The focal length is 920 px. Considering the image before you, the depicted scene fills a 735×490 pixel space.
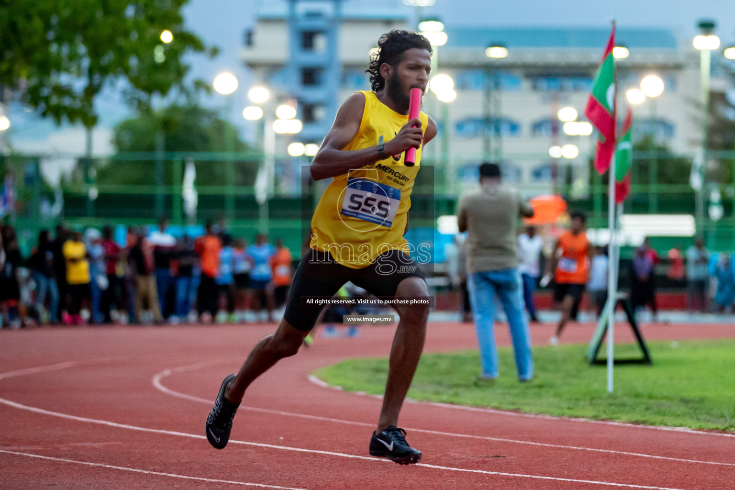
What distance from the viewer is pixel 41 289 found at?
18.6 m

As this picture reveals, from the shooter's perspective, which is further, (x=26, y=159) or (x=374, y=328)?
(x=26, y=159)

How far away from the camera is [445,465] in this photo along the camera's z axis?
16.3 ft

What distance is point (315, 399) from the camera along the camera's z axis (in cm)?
812

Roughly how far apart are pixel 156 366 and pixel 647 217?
21.3 m

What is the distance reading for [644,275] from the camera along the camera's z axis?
806 inches

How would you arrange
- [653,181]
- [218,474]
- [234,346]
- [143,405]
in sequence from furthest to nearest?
1. [653,181]
2. [234,346]
3. [143,405]
4. [218,474]

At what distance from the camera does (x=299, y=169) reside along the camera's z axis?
40594mm

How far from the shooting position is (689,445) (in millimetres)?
5633

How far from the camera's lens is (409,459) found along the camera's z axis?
467 cm

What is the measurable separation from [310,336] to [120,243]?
11442 mm

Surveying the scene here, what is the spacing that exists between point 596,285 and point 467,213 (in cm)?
1131

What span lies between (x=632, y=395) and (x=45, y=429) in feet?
15.8

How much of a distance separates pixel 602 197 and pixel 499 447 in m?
24.4

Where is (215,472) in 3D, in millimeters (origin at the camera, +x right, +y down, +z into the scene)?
(-789, 1177, 4773)

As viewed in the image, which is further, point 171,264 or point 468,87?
point 468,87

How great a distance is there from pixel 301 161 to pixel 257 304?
52.8 feet

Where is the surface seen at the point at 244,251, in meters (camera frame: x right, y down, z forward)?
(-2.78, 0.15, 20.92)

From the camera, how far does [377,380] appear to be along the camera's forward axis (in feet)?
31.8

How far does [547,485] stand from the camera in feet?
14.6

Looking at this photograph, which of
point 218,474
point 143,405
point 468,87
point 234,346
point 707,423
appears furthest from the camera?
point 468,87

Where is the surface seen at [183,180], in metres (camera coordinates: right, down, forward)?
(-5.29, -1.86, 26.61)

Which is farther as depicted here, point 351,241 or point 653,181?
point 653,181
